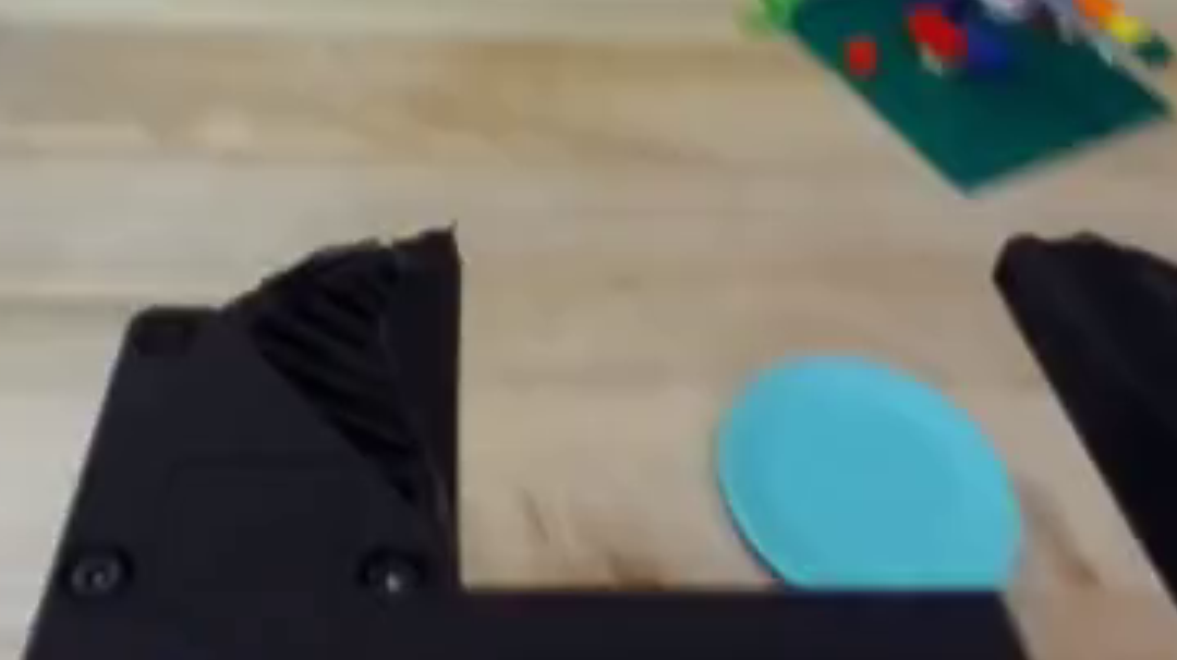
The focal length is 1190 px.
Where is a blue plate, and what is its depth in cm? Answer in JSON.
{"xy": [868, 488], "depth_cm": 45.4}
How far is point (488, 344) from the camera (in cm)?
48.6
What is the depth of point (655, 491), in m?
0.448
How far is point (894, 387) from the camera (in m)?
0.485
